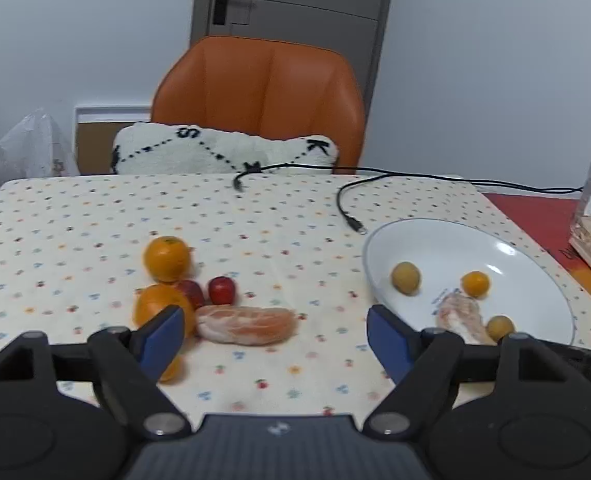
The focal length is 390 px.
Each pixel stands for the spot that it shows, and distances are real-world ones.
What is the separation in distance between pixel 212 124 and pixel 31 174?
919mm

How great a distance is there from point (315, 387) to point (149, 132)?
667 millimetres

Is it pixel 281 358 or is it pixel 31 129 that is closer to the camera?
pixel 281 358

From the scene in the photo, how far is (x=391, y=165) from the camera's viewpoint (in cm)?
164.9

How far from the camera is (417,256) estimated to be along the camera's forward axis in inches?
14.31

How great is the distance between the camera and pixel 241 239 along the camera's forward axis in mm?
370

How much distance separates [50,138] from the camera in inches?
47.55

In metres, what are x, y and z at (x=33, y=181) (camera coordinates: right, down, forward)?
(-0.327, -0.070, 0.397)

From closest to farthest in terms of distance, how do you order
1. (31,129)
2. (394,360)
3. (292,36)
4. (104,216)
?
(394,360)
(104,216)
(31,129)
(292,36)

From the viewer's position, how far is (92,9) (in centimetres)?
118.3

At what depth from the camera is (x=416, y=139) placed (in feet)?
4.816

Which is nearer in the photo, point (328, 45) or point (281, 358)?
point (281, 358)

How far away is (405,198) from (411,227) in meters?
0.162

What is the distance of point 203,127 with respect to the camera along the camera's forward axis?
830 millimetres

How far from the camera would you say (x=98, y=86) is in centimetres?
136.5

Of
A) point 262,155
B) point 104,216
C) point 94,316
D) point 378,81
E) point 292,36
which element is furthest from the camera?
point 378,81

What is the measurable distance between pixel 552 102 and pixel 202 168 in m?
0.935

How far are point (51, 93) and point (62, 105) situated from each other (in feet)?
0.253

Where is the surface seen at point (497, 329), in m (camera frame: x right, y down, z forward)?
(0.157, 0.071, 0.264)

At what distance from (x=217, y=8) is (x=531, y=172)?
1.309 metres

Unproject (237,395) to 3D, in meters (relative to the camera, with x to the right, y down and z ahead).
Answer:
(-0.035, 0.096, 0.222)

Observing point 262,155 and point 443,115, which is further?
point 443,115

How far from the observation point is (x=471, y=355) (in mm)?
92
